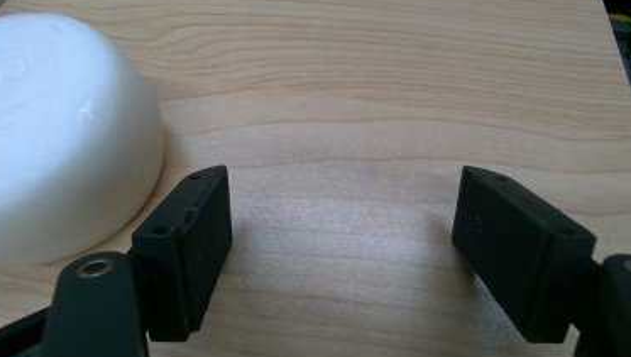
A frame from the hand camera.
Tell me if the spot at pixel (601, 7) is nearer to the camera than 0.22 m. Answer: Yep.
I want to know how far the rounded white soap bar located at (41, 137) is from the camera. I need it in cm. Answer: It's roughly 8.0 cm from the lens.
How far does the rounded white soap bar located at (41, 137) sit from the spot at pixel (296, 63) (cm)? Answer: The distance is about 8.7 cm.
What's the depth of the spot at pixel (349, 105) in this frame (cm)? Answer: Close to 12.9 cm.
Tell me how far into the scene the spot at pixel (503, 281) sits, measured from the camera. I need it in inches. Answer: The depth is 2.9 in.
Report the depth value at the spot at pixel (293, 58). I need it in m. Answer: Roughly 0.140 m from the viewpoint.
